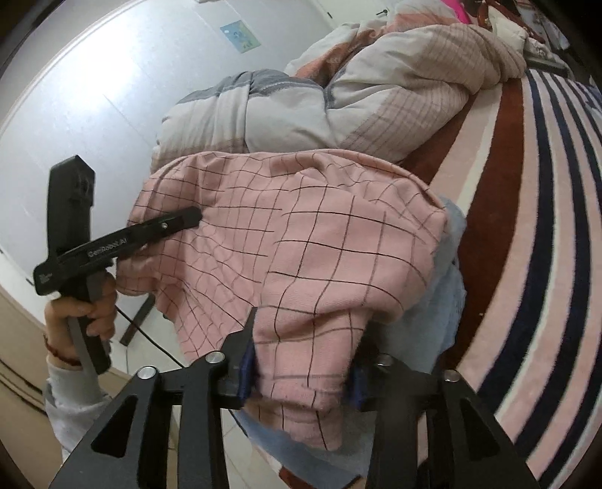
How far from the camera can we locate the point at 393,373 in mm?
73

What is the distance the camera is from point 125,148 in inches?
53.32

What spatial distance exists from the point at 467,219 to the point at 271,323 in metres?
0.292

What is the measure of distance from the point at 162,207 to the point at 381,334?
0.212 m

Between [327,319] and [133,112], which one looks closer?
[327,319]

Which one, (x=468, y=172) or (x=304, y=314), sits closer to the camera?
(x=304, y=314)

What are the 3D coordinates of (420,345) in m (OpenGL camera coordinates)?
(0.079, -0.056, -0.123)

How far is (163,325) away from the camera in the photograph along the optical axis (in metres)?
1.552

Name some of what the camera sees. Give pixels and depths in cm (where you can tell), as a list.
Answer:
- striped blanket (527, 226)
- pale blue garment (448, 286): 13.4 cm

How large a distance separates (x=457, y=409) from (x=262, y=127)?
392 mm

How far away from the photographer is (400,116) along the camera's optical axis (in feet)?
1.052

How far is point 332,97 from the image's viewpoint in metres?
0.397

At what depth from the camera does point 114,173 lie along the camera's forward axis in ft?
4.481

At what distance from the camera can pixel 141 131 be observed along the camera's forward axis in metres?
1.387

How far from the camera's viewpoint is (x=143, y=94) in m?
1.263

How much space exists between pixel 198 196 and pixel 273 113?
0.703 feet

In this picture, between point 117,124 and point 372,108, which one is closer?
point 372,108

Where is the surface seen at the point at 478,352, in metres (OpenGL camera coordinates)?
(0.175, -0.093, -0.156)
